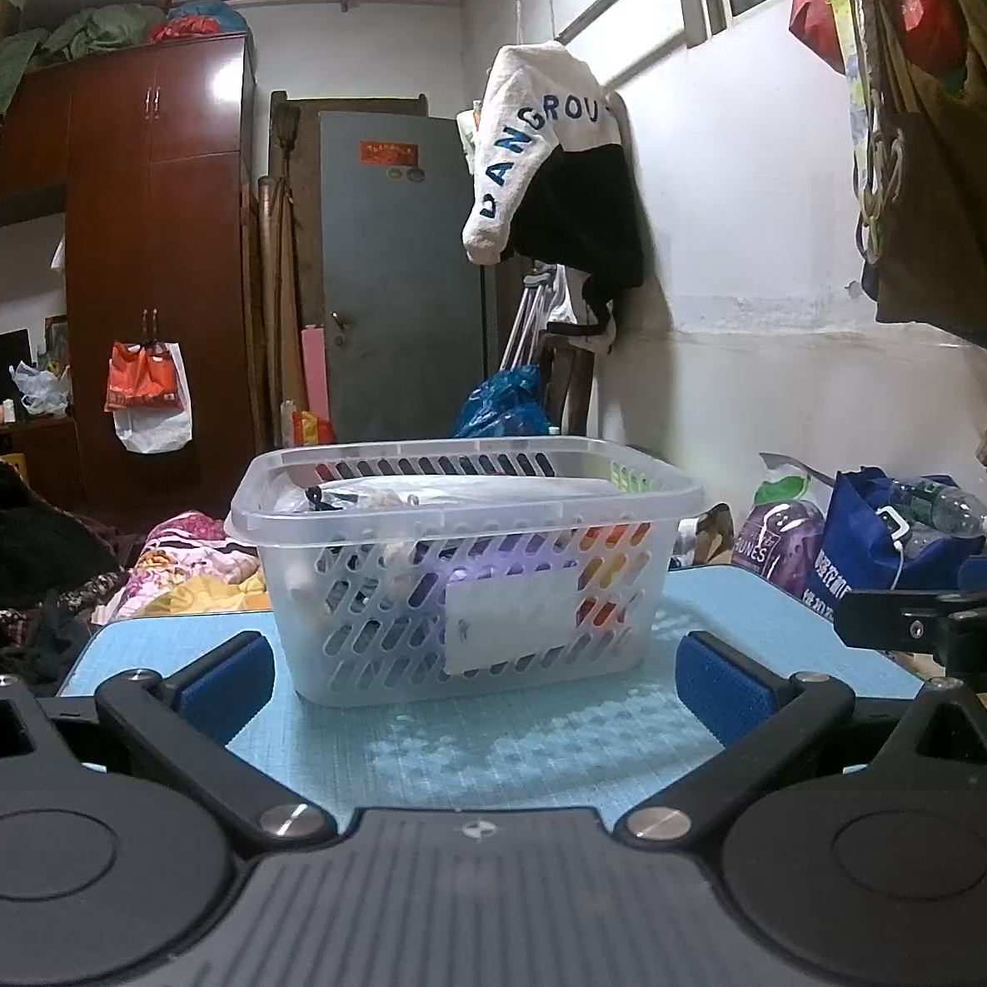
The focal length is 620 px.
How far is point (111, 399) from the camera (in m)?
2.107
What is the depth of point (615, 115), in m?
1.435
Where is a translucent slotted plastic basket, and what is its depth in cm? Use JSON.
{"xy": [464, 570], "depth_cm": 34.1}
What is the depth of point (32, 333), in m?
2.370
